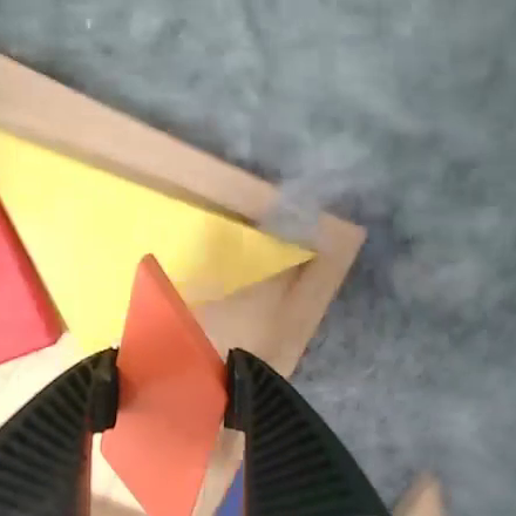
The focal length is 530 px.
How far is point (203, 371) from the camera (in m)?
0.111
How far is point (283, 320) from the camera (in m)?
0.146
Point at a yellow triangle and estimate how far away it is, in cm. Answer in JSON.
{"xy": [86, 223], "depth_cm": 14.0}
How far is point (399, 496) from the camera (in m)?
0.168
